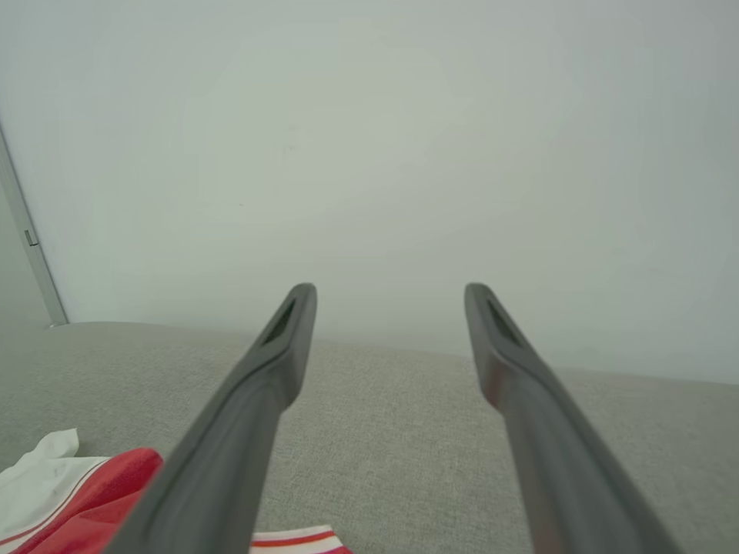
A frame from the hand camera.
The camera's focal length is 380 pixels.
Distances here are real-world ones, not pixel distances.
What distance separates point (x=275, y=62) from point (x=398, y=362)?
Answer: The distance is about 475 mm.
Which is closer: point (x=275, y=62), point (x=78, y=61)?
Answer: That would be point (x=275, y=62).
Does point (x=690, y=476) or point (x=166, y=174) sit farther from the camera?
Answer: Point (x=166, y=174), by depth.
